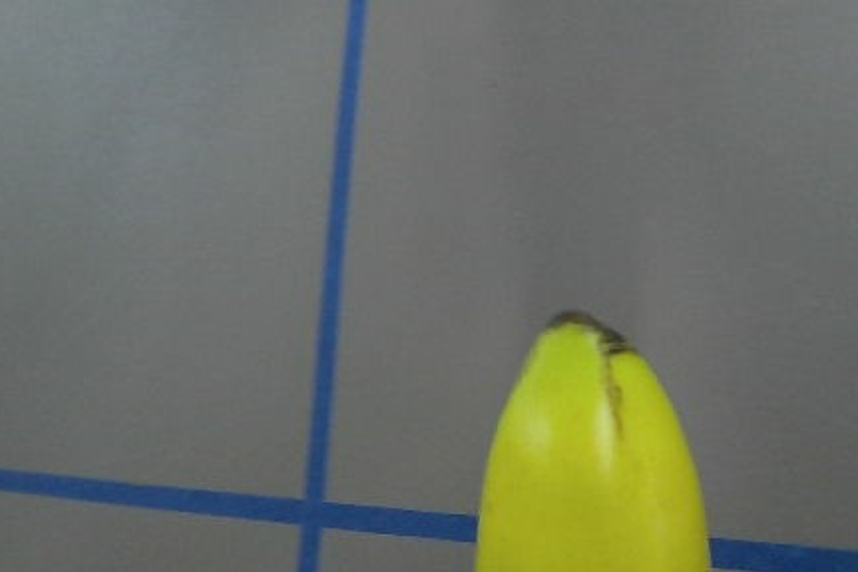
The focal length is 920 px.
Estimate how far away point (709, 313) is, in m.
0.350
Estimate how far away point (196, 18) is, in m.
0.492
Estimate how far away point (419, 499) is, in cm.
37.0
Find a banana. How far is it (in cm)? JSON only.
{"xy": [590, 563], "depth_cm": 13.7}
